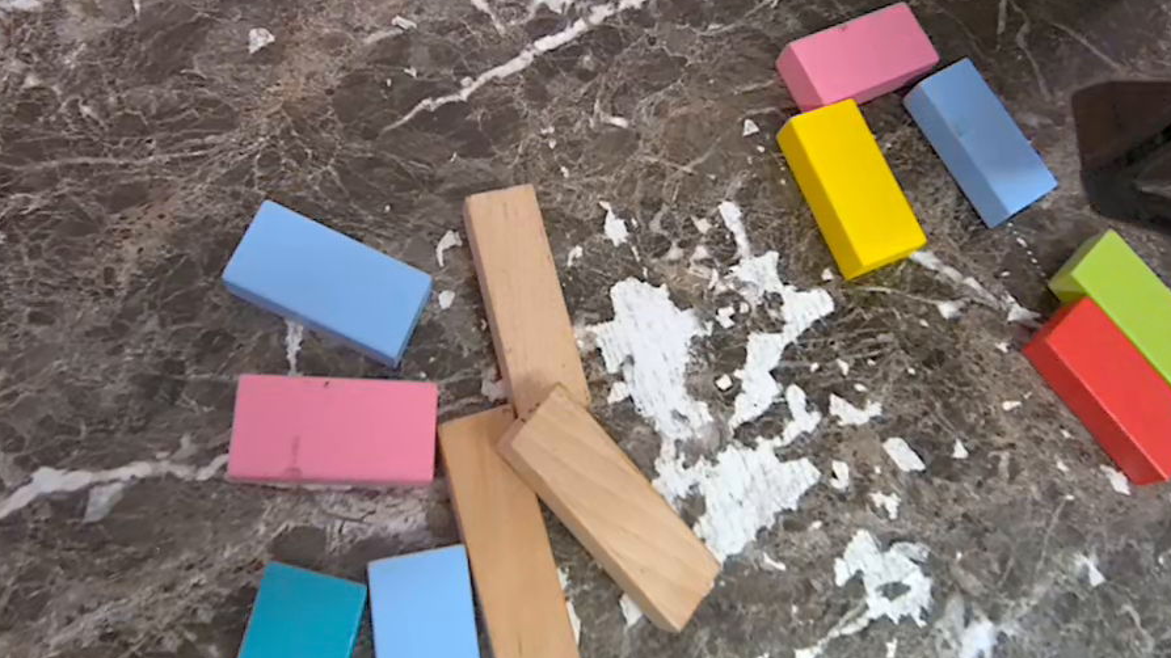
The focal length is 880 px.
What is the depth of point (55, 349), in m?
0.275
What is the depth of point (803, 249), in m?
0.333
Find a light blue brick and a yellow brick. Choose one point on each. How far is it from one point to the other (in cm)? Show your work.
Light blue brick: pixel (1003, 176), depth ~ 34.3 cm
Yellow brick: pixel (854, 197), depth ~ 32.7 cm
Difference across the image ~ 6.4 cm
Depth difference = 34.3 - 32.7 = 1.6 cm
Total distance = sqrt(difference across the image**2 + depth difference**2) = sqrt(6.4**2 + 1.6**2) = 6.6 cm
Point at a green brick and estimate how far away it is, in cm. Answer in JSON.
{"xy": [1108, 274], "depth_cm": 33.5}
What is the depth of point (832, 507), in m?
0.299
